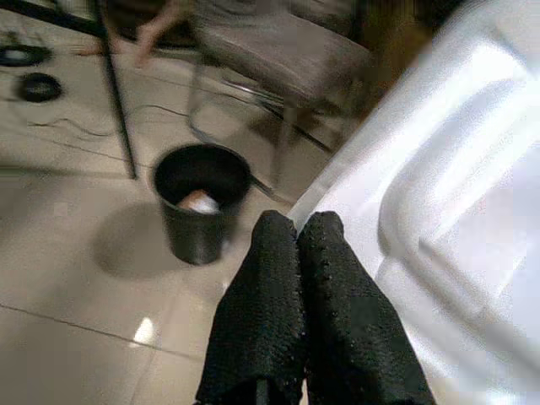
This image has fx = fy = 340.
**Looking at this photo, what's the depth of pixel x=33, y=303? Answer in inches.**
The camera is separated from pixel x=33, y=303 by 33.4 inches.

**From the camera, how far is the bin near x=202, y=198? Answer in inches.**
The range from the camera to the bin near x=202, y=198 is 38.5 inches.

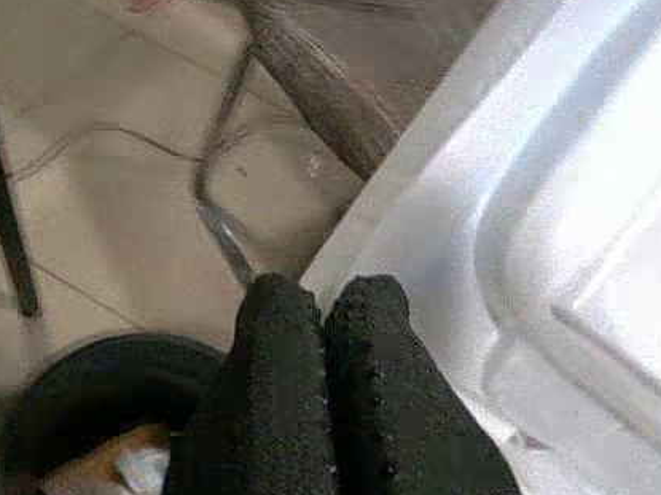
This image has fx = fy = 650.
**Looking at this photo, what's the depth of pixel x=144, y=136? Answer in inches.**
The camera is separated from pixel x=144, y=136 by 42.2 inches.

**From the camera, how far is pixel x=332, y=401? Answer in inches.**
The range from the camera to pixel x=332, y=401 is 2.9 inches.

